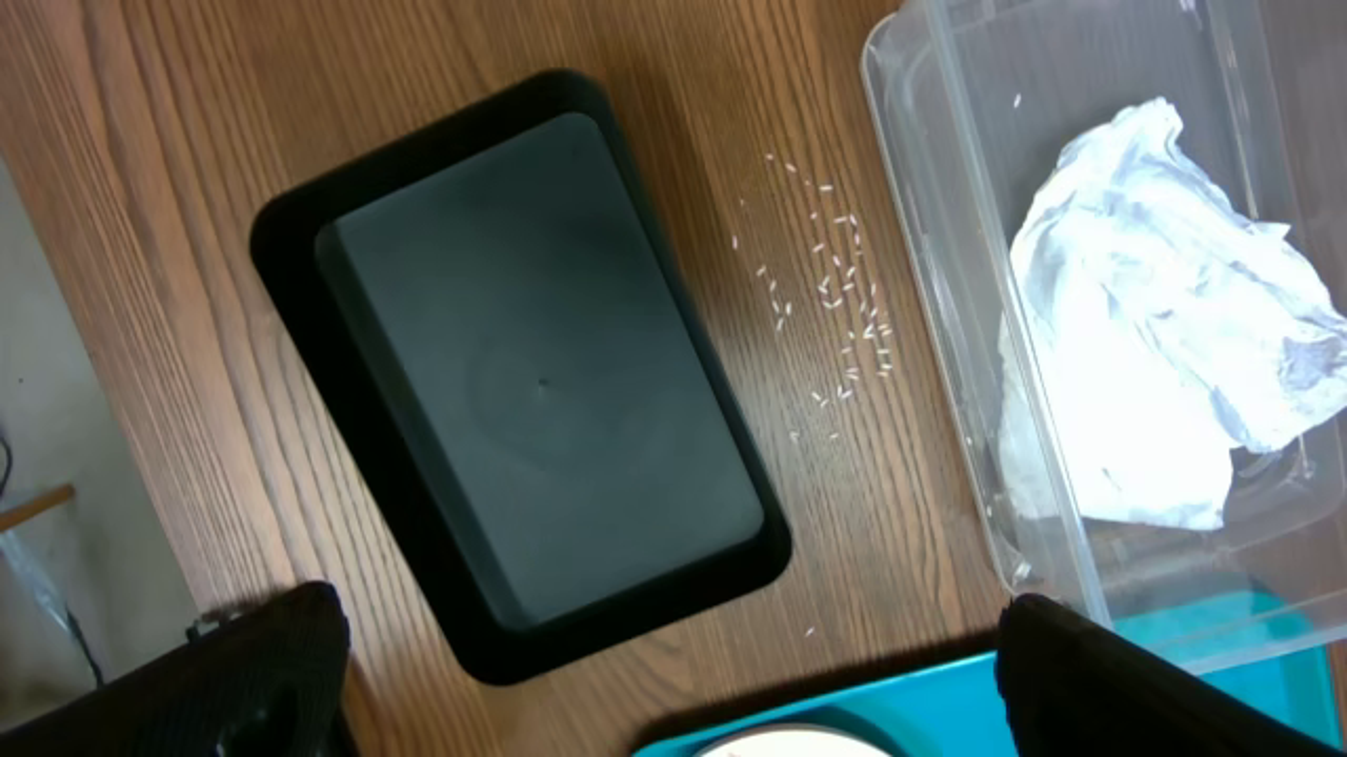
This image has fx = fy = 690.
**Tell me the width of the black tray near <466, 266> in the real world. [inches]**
7.5 in

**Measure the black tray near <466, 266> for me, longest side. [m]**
0.285 m

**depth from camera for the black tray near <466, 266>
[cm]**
36.4 cm

